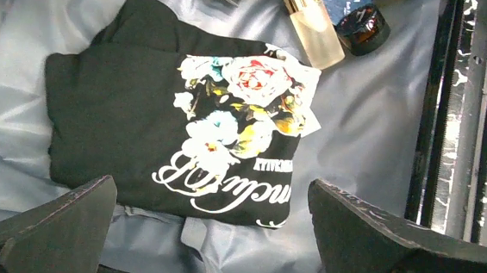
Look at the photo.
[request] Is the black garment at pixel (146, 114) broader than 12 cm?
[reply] yep
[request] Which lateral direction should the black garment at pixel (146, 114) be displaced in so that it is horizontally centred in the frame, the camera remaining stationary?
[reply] right
